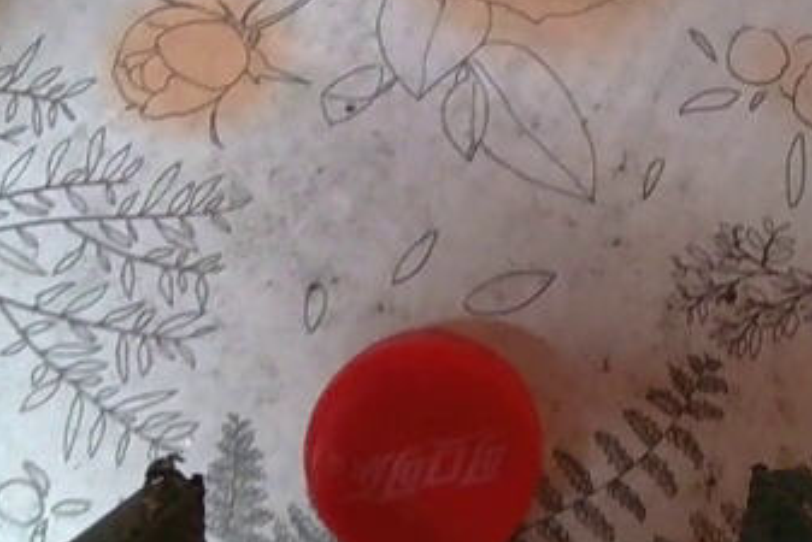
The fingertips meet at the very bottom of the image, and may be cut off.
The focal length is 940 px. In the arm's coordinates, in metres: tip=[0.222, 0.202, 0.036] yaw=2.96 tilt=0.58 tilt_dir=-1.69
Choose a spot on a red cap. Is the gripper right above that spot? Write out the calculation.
Red cap: at (425, 451)
Spot straight below the gripper: (482, 489)
Offset right in the image ≈ -0.007 m
Offset up in the image ≈ 0.005 m
Image right, in the arm's axes = (cos(yaw), sin(yaw)) = (cos(2.96), sin(2.96)) = (-0.984, 0.181)
Image up, in the arm's axes = (-sin(yaw), cos(yaw)) = (-0.181, -0.984)
Move = offset right * image right + offset up * image up = -0.007 * (-0.984, 0.181) + 0.005 * (-0.181, -0.984) = (0.006, -0.006) m
Target = tip + move = (0.222, 0.202) + (0.006, -0.006) = (0.228, 0.196) m
Distance to move = sqrt(0.006^2 + (-0.006)^2) = 0.008 m
Lined up (within 0.02 m)? 0.008 < 0.02, so yes
